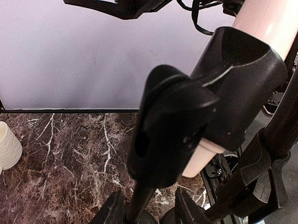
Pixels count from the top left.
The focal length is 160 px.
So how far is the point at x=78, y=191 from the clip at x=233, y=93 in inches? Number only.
13.4
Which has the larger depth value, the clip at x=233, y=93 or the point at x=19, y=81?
point at x=19, y=81
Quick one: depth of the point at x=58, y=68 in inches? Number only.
17.6
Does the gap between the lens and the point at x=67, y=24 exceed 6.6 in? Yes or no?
yes
